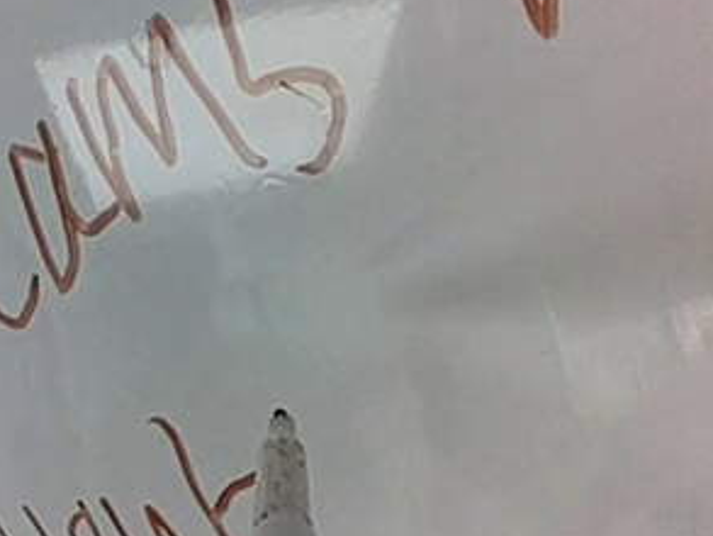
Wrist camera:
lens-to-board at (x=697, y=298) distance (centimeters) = 15
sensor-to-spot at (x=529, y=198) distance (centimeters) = 16
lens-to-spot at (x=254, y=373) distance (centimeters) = 19
